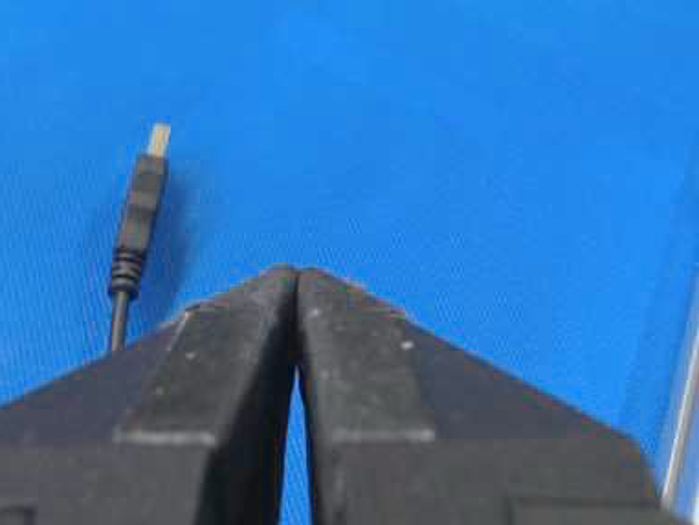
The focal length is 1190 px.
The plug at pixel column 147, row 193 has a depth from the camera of 27 centimetres.
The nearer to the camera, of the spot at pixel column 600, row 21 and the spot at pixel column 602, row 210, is the spot at pixel column 602, row 210.
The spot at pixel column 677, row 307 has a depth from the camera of 30 centimetres.
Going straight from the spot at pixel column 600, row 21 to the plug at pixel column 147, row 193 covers 17 centimetres.
